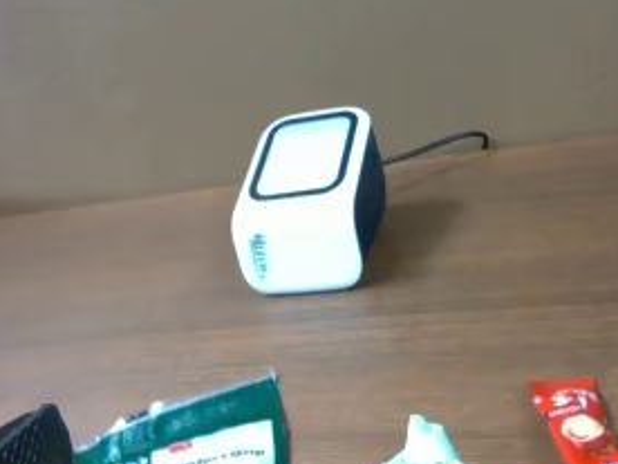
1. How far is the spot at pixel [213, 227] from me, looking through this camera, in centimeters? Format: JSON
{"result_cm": 64.5}
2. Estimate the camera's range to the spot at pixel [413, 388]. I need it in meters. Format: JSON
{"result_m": 0.386}
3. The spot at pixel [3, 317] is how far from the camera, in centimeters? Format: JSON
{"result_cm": 61.6}
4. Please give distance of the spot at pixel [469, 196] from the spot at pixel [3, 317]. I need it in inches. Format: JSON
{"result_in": 14.9}
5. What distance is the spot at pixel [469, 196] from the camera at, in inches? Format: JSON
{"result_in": 21.7}
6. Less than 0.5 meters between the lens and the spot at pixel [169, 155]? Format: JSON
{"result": false}
